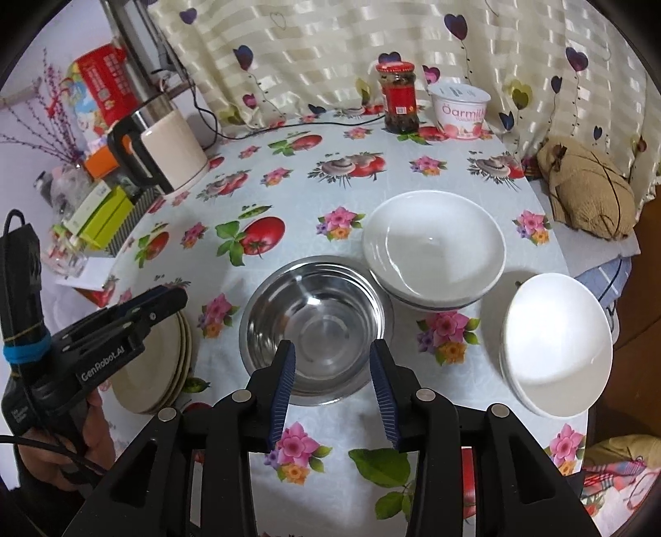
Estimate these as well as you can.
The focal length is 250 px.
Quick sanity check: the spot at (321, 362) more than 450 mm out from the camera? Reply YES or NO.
NO
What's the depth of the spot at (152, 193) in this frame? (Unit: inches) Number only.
20.4
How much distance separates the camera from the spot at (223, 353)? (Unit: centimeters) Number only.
24.5
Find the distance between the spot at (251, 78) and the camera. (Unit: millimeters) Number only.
409
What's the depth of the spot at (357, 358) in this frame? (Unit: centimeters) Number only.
21.0
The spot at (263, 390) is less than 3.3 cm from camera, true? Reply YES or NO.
NO
